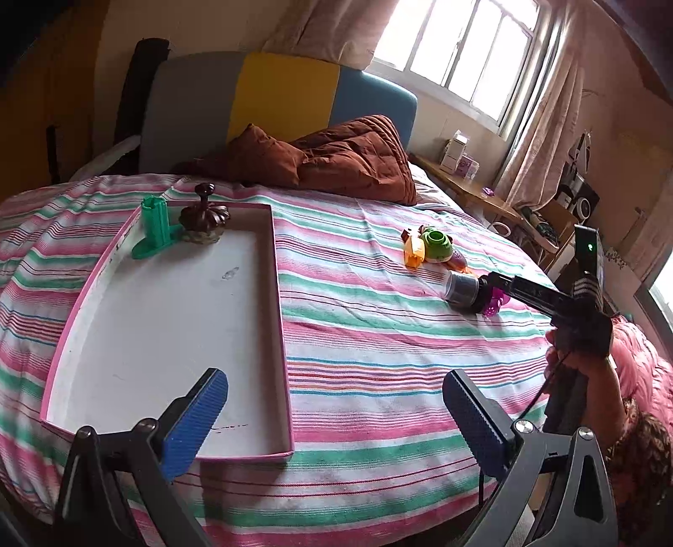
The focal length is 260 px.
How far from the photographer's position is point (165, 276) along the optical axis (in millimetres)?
228

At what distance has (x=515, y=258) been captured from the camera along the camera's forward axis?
59.9cm

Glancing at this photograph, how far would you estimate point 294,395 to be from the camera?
0.18m

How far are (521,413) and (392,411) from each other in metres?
0.18

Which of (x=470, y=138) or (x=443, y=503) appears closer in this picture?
(x=443, y=503)

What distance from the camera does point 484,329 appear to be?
323 millimetres

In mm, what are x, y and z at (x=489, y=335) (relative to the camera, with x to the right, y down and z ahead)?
(220, 59, 315)

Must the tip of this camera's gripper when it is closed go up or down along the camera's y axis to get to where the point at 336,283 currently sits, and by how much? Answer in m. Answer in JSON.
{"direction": "up", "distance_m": 0.047}

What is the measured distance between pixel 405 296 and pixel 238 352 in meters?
0.21

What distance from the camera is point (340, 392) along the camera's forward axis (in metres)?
0.20

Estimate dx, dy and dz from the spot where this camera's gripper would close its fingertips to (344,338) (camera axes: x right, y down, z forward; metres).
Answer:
(0.010, 0.007, 0.109)

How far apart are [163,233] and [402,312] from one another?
29.3cm

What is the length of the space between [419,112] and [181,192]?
134.6 cm

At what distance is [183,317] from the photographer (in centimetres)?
20.2

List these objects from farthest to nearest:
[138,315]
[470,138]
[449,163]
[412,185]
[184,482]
[470,138]
[449,163]
[412,185]
[138,315]
[184,482]

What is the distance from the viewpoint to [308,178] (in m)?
0.45

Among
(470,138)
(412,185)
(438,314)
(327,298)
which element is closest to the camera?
(327,298)

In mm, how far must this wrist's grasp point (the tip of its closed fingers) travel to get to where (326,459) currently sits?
83

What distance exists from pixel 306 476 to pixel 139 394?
0.445 ft

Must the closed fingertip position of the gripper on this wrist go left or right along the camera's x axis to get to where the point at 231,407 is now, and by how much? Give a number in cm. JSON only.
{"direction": "left", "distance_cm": 7.3}

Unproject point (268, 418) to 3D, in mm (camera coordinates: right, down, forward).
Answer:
(-46, 88, 164)

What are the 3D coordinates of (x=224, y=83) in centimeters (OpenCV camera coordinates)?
(-40.4, -77.9, 65.5)

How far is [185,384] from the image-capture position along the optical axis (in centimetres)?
16.2

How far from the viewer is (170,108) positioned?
641mm

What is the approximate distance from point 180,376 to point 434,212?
662mm

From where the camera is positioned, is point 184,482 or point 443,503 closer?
point 184,482

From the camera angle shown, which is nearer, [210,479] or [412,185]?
[210,479]
